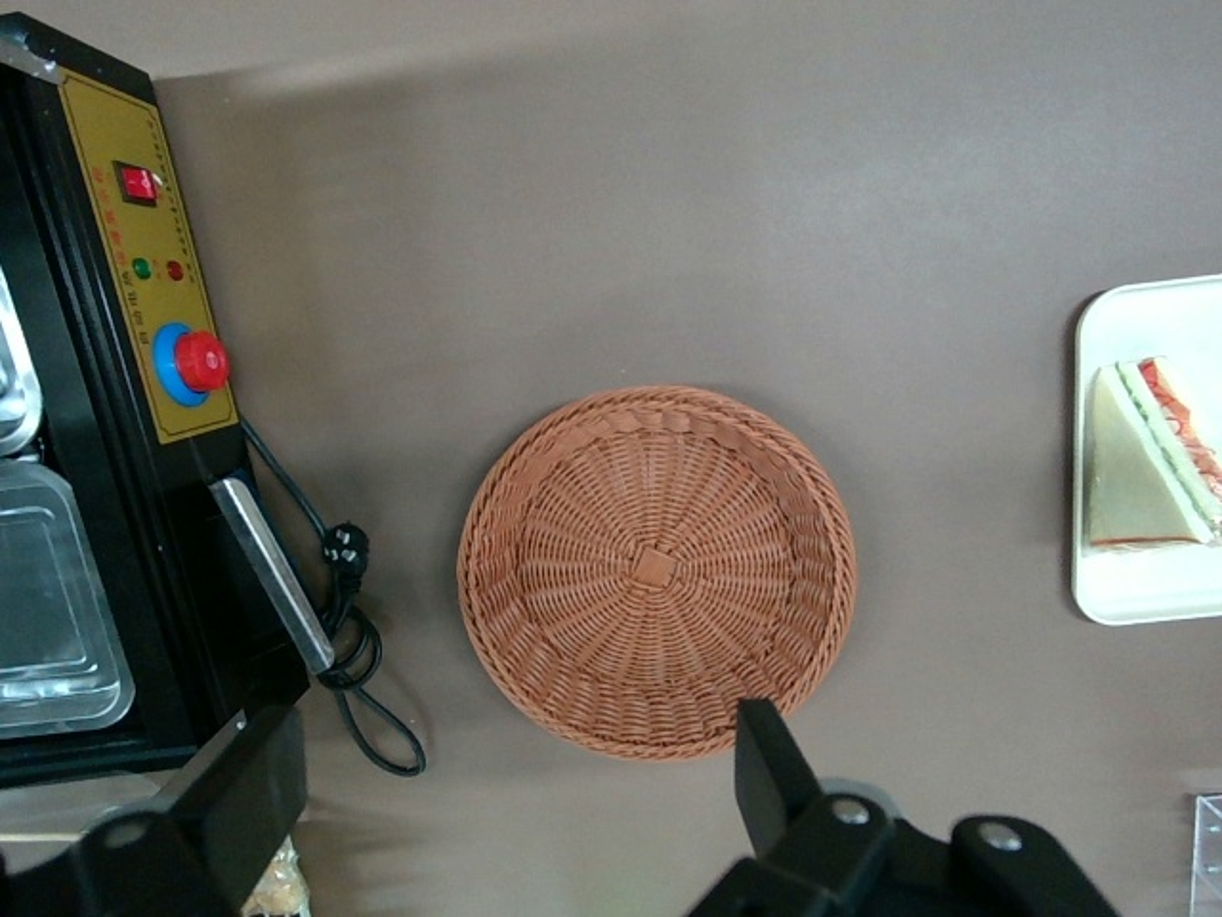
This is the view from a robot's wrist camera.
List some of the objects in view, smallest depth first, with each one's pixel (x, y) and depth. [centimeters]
1. clear plastic container: [20, 390], 45.5 cm
2. sandwich: [1156, 480], 49.8 cm
3. clear plastic container: [63, 667], 51.9 cm
4. white rectangular plate: [1180, 321], 54.2 cm
5. round wicker basket: [640, 564], 58.6 cm

